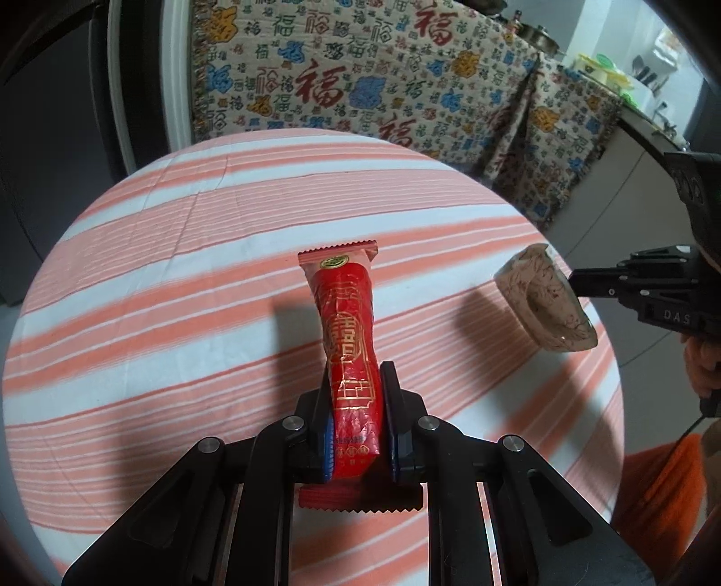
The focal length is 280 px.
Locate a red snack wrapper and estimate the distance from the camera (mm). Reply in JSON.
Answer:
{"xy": [349, 342], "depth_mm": 104}

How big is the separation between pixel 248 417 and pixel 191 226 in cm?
16.3

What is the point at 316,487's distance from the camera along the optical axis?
0.235 ft

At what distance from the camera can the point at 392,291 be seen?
0.665 feet

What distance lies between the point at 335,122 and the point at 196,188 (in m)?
0.485

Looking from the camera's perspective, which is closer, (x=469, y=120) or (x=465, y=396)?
(x=465, y=396)

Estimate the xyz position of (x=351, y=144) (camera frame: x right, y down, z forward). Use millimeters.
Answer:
(-9, -212, 333)

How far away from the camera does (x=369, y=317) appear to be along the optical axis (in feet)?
0.391

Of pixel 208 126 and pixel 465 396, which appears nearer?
pixel 465 396

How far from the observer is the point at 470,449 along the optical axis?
0.068 metres

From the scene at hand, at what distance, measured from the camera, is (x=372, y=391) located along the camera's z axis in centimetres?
9.2

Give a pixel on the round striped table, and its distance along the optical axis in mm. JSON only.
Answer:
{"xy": [180, 279], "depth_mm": 167}

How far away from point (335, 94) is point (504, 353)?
0.622 m

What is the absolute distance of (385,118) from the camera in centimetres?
59.7

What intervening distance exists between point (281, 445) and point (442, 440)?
0.147 ft

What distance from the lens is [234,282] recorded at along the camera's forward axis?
6.98 inches

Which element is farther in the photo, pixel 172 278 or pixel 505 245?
pixel 505 245

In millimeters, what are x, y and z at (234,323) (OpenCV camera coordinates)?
(-77, 14, 160)

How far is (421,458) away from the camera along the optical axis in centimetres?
6.7
